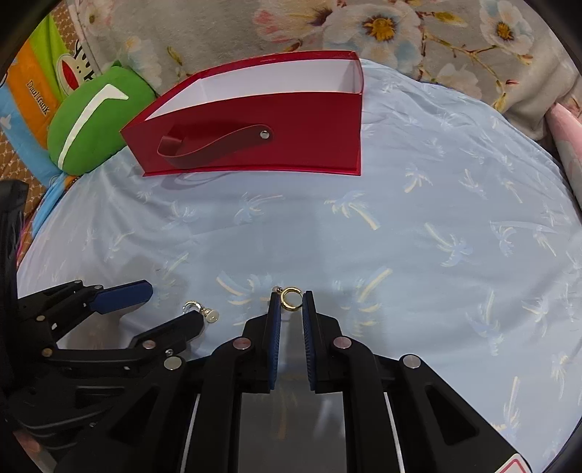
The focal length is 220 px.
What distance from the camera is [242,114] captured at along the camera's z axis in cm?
19.3

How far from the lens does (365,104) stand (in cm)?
32.5

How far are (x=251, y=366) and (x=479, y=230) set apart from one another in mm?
230

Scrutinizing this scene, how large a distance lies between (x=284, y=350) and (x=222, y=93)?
0.49 meters

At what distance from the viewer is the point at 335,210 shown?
7.78 inches

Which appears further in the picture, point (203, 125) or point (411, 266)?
point (203, 125)

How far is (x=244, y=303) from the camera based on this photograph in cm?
15.4

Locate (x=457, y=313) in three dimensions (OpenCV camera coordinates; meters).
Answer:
(0.121, 0.050, 0.126)

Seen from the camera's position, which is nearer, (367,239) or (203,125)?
(367,239)

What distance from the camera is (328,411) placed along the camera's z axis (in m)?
0.10

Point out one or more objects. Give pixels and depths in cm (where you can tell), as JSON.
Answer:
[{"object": "green cushion", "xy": [94, 120]}, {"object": "gold hoop earring", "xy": [291, 299]}, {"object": "red box", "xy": [261, 138], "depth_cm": 21.3}]

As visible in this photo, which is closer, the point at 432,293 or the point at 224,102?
the point at 432,293

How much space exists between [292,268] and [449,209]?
16.9 cm

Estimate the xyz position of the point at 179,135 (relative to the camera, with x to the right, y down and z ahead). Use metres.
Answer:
(-0.136, -0.131, 0.225)

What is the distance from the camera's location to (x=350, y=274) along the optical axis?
159 mm

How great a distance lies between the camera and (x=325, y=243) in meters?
0.18

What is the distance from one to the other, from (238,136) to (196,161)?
0.06 m

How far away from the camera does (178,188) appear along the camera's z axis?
0.830 ft
